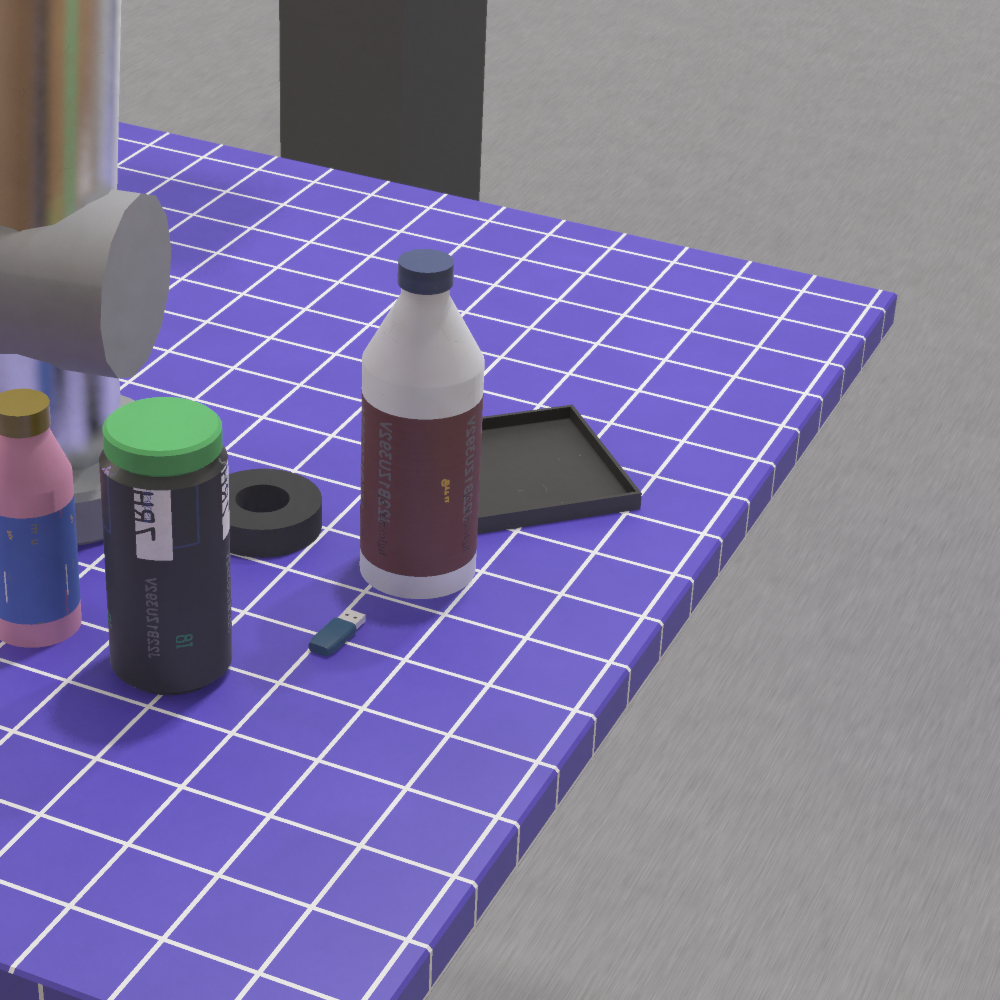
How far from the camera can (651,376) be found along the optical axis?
1542mm

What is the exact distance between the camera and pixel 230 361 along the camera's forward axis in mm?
1536

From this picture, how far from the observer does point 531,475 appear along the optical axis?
1.42 meters

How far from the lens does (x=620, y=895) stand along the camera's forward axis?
2490 millimetres

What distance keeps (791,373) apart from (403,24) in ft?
5.69

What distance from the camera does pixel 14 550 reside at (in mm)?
1211

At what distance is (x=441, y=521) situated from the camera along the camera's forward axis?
1.28 meters

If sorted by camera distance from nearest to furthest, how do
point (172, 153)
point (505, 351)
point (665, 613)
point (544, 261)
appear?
point (665, 613) → point (505, 351) → point (544, 261) → point (172, 153)

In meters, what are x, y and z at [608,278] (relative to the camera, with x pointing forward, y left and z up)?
(1.670, -0.079, 0.161)

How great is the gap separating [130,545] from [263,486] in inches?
8.32

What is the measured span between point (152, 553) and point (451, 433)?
7.28 inches

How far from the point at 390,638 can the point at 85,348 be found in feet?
0.76

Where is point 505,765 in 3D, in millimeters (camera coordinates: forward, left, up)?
(1172, -3, -135)

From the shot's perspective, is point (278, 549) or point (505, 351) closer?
point (278, 549)

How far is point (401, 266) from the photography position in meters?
1.22

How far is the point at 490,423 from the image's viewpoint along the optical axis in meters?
1.46

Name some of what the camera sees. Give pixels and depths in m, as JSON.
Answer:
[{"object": "tray", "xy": [547, 471], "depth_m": 1.422}, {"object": "plug", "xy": [336, 632], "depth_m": 1.255}]

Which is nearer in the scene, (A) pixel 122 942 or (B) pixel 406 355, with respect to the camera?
(A) pixel 122 942
